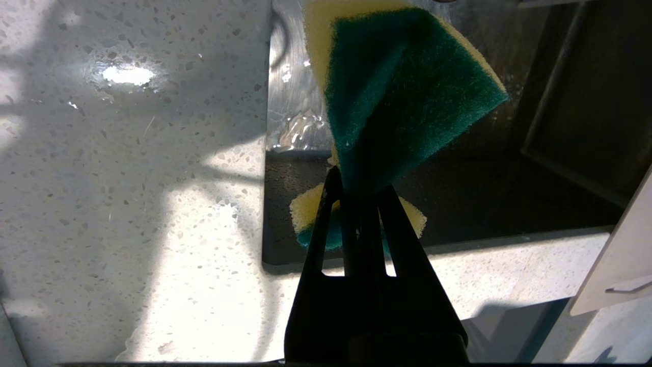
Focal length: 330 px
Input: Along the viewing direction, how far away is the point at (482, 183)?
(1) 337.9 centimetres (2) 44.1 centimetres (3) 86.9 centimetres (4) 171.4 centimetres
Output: 2
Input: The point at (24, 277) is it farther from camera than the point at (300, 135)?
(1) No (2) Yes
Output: 1
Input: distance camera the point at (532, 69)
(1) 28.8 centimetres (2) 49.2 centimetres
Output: 2
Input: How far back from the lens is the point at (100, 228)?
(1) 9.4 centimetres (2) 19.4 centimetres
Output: 2
